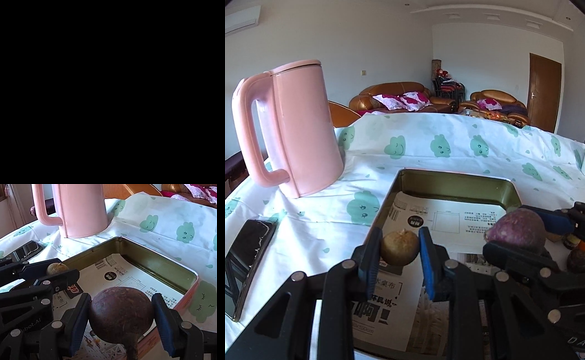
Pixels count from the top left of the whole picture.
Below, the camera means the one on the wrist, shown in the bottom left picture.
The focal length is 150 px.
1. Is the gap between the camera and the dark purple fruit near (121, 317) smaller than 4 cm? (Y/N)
N.
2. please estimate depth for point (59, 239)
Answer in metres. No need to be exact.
About 0.36 m.
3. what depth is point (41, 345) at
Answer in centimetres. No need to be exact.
About 6 cm.
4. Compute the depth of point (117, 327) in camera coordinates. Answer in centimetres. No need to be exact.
About 9 cm.
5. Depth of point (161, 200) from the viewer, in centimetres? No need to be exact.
About 35 cm.
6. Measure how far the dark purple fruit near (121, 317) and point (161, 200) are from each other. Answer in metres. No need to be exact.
About 0.37 m.
